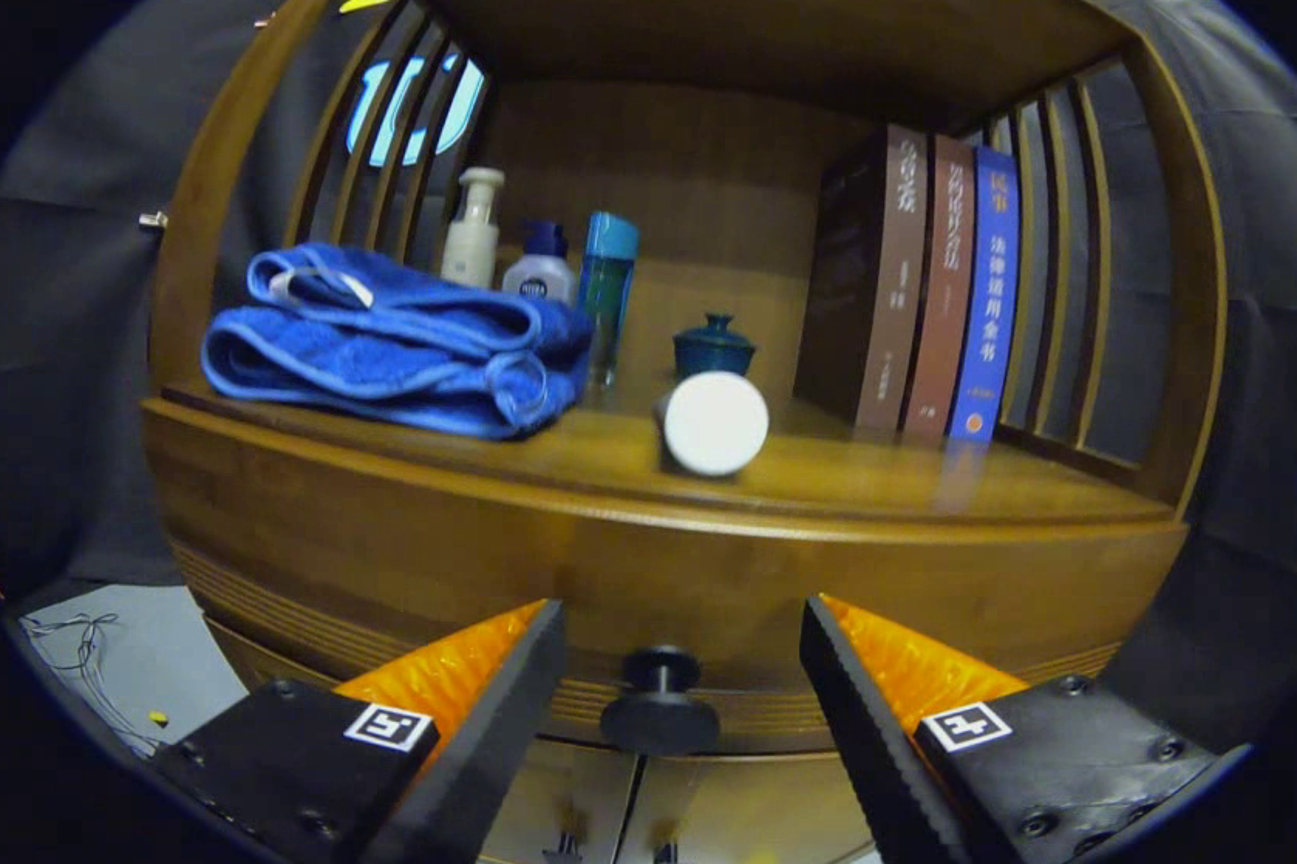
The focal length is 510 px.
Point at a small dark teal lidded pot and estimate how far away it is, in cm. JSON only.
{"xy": [713, 346], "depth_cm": 38.2}
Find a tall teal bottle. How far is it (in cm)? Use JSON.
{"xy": [608, 294], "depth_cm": 35.4}
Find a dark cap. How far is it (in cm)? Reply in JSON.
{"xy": [544, 237], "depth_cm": 37.1}
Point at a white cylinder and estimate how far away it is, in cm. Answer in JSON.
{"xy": [714, 422], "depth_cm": 17.6}
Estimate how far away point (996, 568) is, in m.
0.145
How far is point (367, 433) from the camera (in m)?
0.159
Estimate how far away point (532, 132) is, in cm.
44.4
